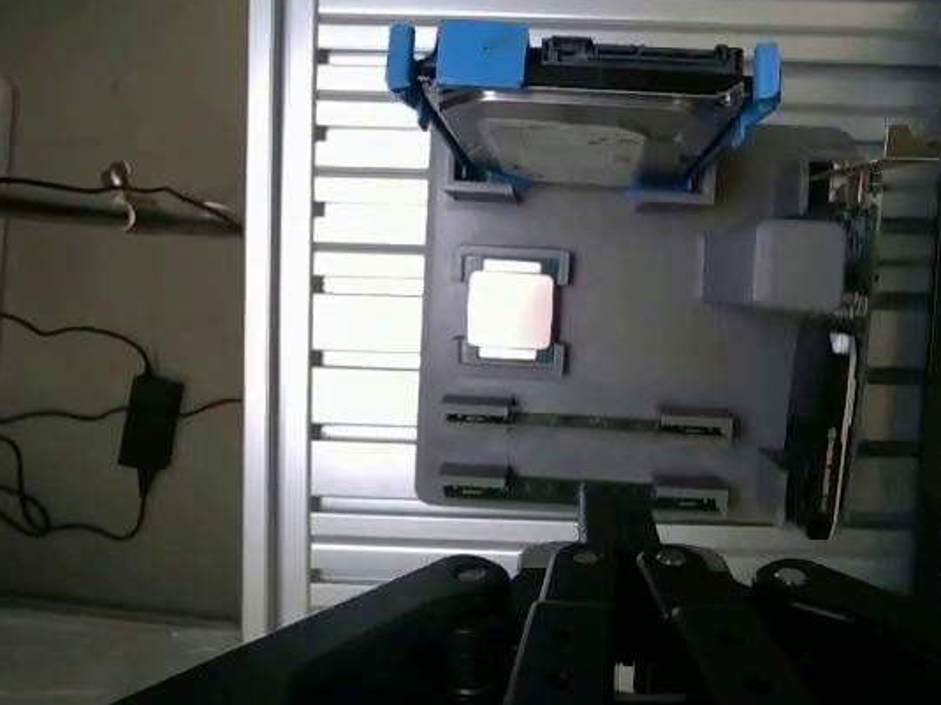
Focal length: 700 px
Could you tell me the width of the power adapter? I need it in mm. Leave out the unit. 95
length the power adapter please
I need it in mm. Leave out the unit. 197
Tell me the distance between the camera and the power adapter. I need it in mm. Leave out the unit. 1190
